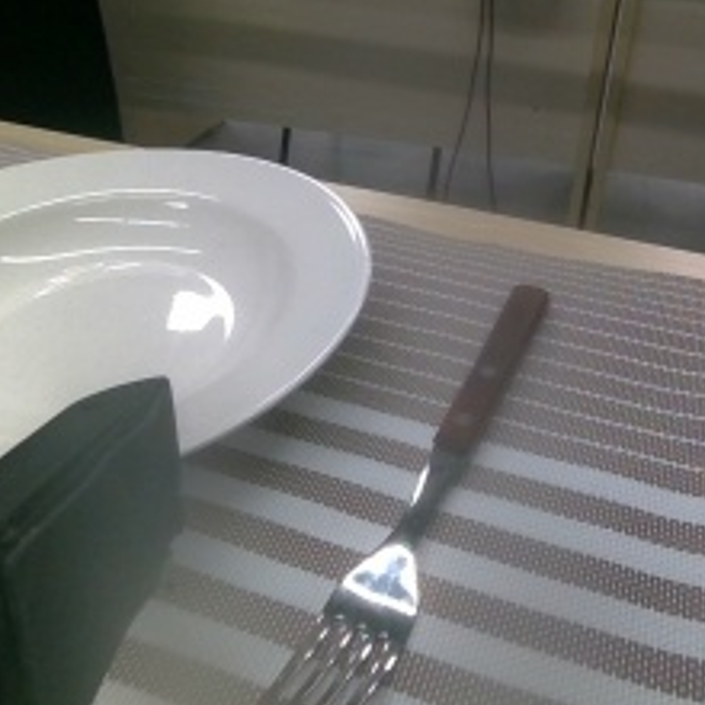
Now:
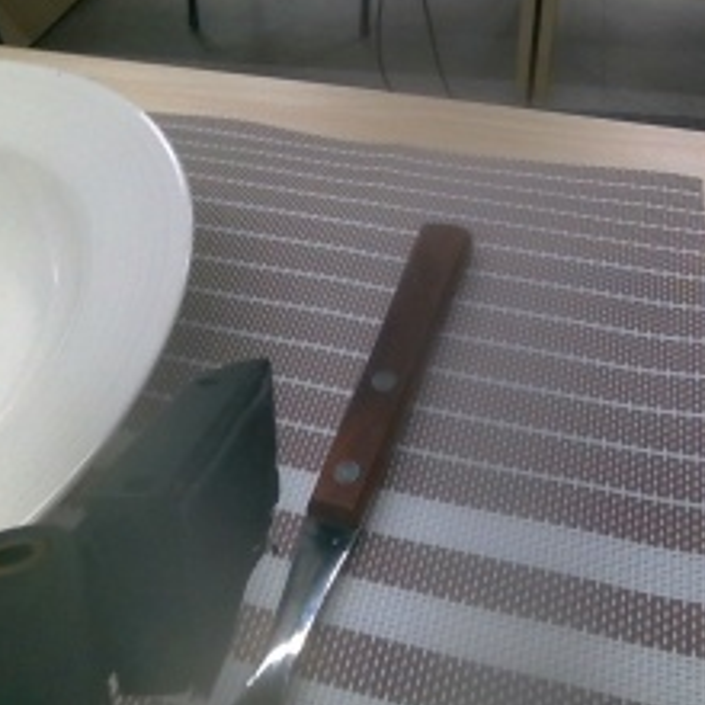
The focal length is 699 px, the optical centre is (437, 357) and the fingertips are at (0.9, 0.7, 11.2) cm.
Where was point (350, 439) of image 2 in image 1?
[465, 402]
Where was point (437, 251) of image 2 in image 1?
[524, 303]
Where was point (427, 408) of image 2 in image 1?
[514, 398]
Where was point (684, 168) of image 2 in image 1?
out of view
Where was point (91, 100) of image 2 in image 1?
[299, 183]
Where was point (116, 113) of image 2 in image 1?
[317, 193]
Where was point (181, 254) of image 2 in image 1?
[360, 282]
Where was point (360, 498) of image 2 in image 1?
[469, 440]
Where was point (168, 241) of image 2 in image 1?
[352, 273]
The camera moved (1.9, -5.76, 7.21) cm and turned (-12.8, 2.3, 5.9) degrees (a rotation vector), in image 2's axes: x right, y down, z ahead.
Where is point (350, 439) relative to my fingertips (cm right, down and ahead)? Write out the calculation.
Match in image 1: (465, 402)
Lens distortion: small
With the camera's turn undone = (465, 402) rotated by (12.8, -2.3, -5.9) degrees = (433, 243)
Parallax in y = 243 - 439 = -196 px
Pixels from centre = 243 - 357 = -114 px
Depth = (focal length * move down - pixels from centre * move ahead) / parallax = (699 * (-5.76) - (-114) * 7.21) / (-196) = (-4026.24 - (-821.94)) / (-196) = -3204.3 / (-196) = 16.3 cm
Right of the camera = (x - centre x) * depth / focal length = (350 - 437) * 16.3 / 699 = -2.0 cm
Down from the camera = (y - centre y) * depth / focal length = (439 - 357) * 16.3 / 699 = 1.9 cm
From the fingertips = (right, down, depth) - fingertips = (-2.0, 1.9, 16.3) - (0.9, 0.7, 11.2) = (-2.9, 1.2, 5.1) cm
Would the fingertips close on that exact spot? no
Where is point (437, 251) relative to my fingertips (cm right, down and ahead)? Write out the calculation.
Match in image 1: (524, 303)
Lens distortion: small
With the camera's turn undone = (524, 303) rotated by (12.8, -2.3, -5.9) degrees = (484, 133)
Parallax in y = 133 - 251 = -118 px
Pixels from centre = 133 - 357 = -224 px
Depth = (focal length * move down - pixels from centre * move ahead) / parallax = (699 * (-5.76) - (-224) * 7.21) / (-118) = (-4026.24 - (-1615.04)) / (-118) = -2411.2 / (-118) = 20.4 cm
Right of the camera = (x - centre x) * depth / focal length = (437 - 437) * 20.4 / 699 = 0.0 cm
Down from the camera = (y - centre y) * depth / focal length = (251 - 357) * 20.4 / 699 = -3.1 cm
From the fingertips = (right, down, depth) - fingertips = (0.0, -3.1, 20.4) - (0.9, 0.7, 11.2) = (-0.9, -3.8, 9.2) cm
Would the fingertips close on that exact spot? no
